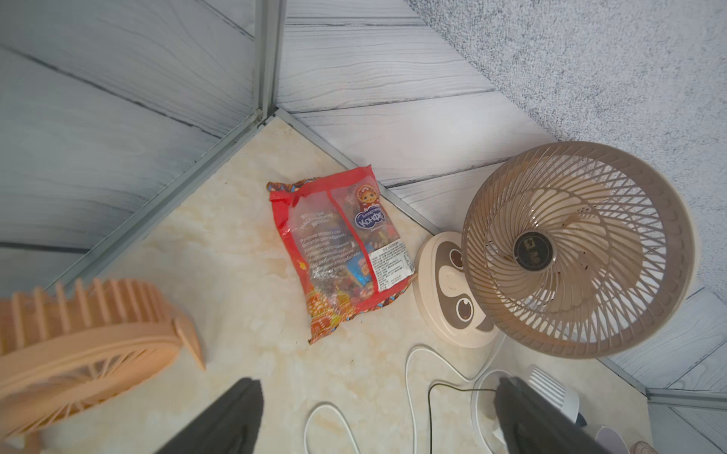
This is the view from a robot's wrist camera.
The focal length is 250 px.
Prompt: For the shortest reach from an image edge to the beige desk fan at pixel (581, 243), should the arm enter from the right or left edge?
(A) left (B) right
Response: B

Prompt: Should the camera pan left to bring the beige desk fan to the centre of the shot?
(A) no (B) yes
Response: A

